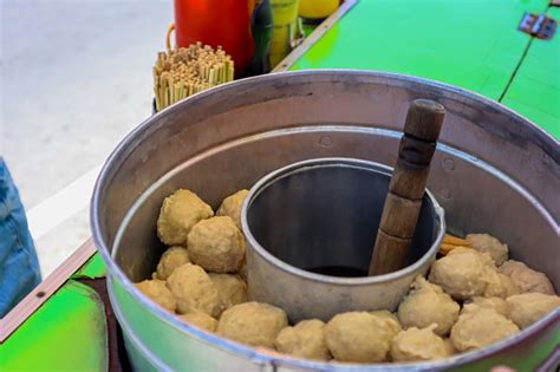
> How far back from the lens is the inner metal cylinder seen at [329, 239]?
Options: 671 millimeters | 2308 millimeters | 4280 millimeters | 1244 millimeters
671 millimeters
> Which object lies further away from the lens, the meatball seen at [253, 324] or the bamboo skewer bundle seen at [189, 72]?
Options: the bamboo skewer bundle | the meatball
the bamboo skewer bundle
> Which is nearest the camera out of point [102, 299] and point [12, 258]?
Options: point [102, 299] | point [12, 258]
point [102, 299]
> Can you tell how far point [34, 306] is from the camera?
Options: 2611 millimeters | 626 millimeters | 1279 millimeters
626 millimeters
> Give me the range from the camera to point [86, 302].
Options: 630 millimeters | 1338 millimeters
630 millimeters
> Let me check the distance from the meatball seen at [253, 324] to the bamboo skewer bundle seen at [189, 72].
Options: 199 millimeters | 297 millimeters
297 millimeters
